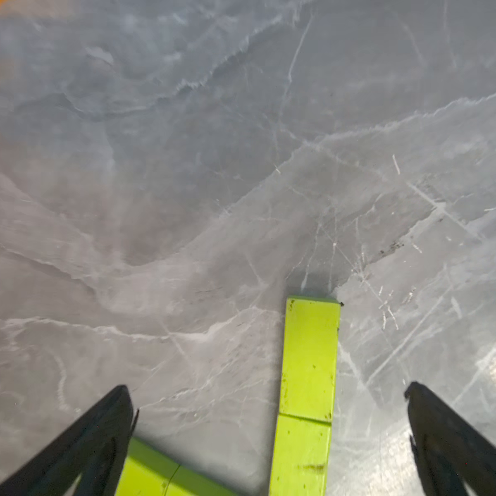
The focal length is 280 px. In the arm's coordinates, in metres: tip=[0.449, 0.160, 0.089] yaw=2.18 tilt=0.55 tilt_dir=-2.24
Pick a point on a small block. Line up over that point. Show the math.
Small block: pixel (150, 469)
Going straight down, the gripper lands at: (291, 345)
Gap right in the picture: about -0.086 m
Gap up in the picture: about -0.074 m
Picture right, in the arm's axes = (cos(yaw), sin(yaw)) = (cos(2.18), sin(2.18)) = (-0.572, 0.820)
Picture up, in the arm's axes = (-sin(yaw), cos(yaw)) = (-0.820, -0.572)
Move = gap right * picture right + gap up * picture up = -0.086 * (-0.572, 0.820) + (-0.074) * (-0.820, -0.572) = (0.110, -0.028) m
Target = tip + move = (0.449, 0.160) + (0.110, -0.028) = (0.559, 0.132) m
Distance to move = sqrt(0.110^2 + (-0.028)^2) = 0.114 m
Lined up before moving (within 0.02 m)? 0.114 >= 0.02, so no
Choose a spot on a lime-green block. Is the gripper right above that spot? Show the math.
Lime-green block: pixel (313, 315)
Going straight down, the gripper lands at: (291, 345)
Gap right in the picture: about 0.012 m
Gap up in the picture: about 0.016 m
Picture right, in the arm's axes = (cos(yaw), sin(yaw)) = (cos(2.18), sin(2.18)) = (-0.572, 0.820)
Picture up, in the arm's axes = (-sin(yaw), cos(yaw)) = (-0.820, -0.572)
Move = gap right * picture right + gap up * picture up = 0.012 * (-0.572, 0.820) + 0.016 * (-0.820, -0.572) = (-0.020, 0.001) m
Target = tip + move = (0.449, 0.160) + (-0.020, 0.001) = (0.429, 0.161) m
Distance to move = sqrt((-0.020)^2 + 0.001^2) = 0.02002 m
Lined up (within 0.02 m)? 0.02002 >= 0.02, so no
